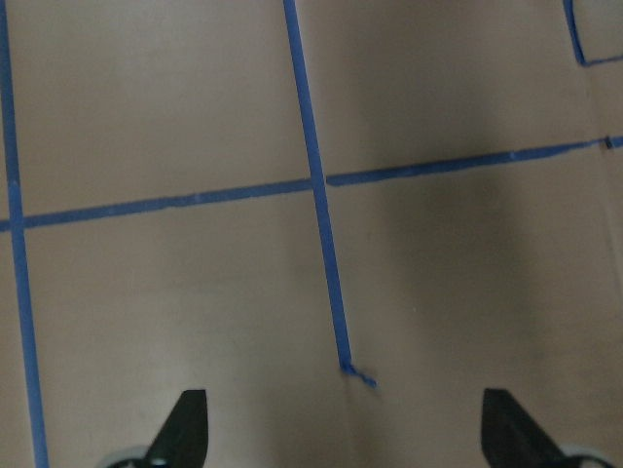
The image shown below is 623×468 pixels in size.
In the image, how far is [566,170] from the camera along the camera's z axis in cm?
38.4

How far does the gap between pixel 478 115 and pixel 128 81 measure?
0.293m

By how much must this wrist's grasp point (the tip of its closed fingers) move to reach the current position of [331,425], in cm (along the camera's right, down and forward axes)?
(0.1, 9.0, 19.2)

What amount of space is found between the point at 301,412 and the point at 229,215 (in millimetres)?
165

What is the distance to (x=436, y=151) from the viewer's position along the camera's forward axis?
37.9 cm

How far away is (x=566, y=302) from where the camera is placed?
0.372m

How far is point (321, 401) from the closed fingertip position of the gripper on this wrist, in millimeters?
206

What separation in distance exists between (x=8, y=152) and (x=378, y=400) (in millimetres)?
354

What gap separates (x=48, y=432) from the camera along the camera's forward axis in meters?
0.341

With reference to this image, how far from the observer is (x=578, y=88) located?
0.393 metres

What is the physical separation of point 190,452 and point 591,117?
415mm

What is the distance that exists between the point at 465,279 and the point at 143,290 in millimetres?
258

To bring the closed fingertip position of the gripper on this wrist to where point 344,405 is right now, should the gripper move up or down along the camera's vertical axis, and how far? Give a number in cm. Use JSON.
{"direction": "down", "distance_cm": 7.5}

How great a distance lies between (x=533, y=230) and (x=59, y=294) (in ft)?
1.263

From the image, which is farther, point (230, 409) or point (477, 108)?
point (477, 108)

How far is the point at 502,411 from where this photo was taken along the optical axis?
0.130 metres

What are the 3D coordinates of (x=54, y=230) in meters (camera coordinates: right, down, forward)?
(-0.204, -0.004, 0.355)

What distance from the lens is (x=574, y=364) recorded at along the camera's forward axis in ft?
1.206

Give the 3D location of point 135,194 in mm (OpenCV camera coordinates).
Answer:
(-142, -33, 361)

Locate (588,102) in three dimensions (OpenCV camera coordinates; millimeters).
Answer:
(239, -116, 392)

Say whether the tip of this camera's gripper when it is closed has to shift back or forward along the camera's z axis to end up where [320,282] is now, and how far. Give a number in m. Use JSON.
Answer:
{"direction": "forward", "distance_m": 0.202}

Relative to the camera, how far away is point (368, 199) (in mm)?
371

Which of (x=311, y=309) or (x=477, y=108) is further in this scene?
(x=477, y=108)

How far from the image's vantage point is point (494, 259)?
0.372m
